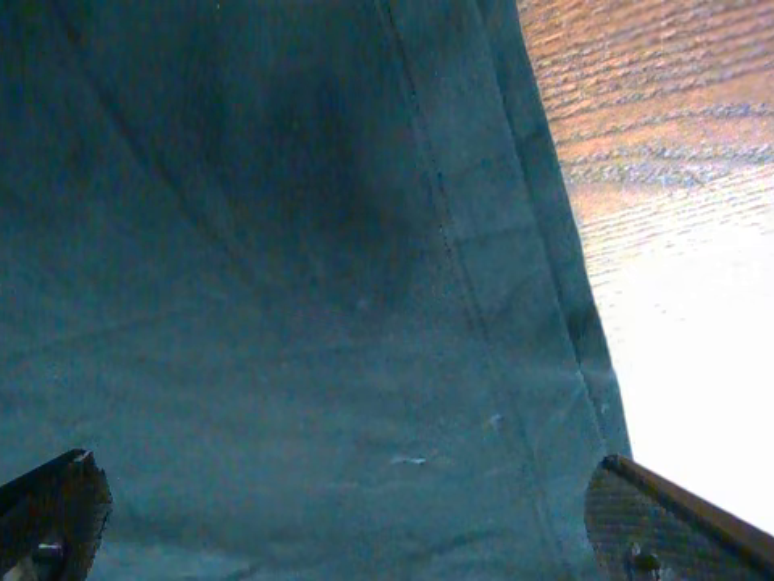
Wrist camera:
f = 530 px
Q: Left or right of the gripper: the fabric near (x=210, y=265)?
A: left
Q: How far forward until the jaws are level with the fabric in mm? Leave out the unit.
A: 78
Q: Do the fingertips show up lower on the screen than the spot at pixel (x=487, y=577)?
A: no
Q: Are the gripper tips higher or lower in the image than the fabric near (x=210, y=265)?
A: lower
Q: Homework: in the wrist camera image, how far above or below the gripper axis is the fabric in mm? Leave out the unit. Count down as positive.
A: -11
